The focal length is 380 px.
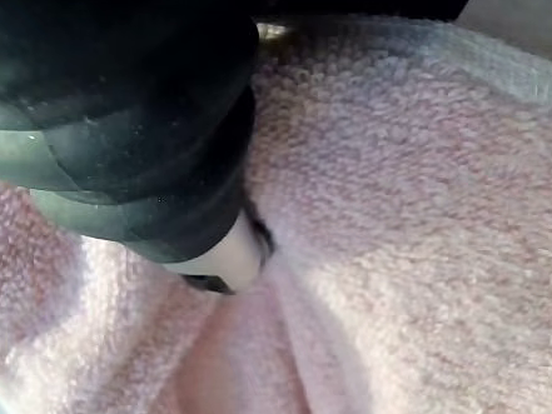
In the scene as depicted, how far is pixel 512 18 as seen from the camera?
0.304 feet

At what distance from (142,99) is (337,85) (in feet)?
0.126

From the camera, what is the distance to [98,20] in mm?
46

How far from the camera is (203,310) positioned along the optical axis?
0.101 metres

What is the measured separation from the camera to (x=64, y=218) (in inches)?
2.58

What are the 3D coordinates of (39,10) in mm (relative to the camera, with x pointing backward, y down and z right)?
(-43, -23, -27)

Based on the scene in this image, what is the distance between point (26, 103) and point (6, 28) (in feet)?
0.035

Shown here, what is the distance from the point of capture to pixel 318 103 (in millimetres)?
76

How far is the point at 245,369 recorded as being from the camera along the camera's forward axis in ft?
0.374

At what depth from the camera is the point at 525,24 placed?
9.4 cm

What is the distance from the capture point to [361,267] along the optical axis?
0.294ft

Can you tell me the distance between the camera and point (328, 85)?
2.97 inches

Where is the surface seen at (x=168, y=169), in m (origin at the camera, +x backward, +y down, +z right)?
(-0.064, -0.006, -0.018)

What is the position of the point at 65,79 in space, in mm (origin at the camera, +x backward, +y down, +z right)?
(-48, -16, -27)
